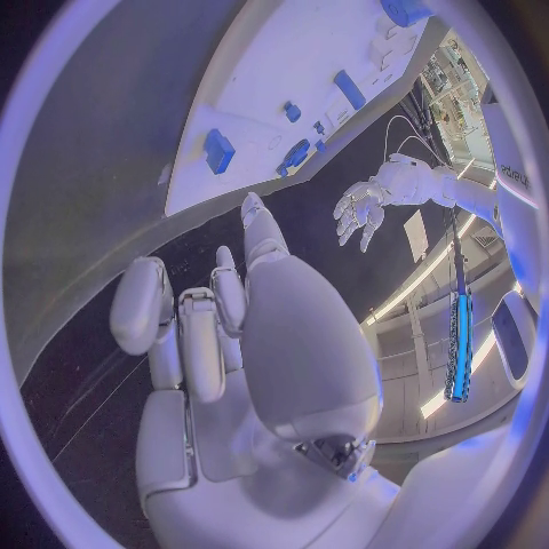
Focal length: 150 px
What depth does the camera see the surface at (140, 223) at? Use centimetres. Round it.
I'd say 12 cm.

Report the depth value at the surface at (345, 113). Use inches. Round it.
It's about 9 in away.

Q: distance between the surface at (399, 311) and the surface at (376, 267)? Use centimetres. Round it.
Roughly 257 cm in a straight line.

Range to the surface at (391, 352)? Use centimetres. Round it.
The camera is 219 cm from the surface at (391, 352).

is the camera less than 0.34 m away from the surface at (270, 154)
Yep.

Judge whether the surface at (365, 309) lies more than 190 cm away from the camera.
Nope.

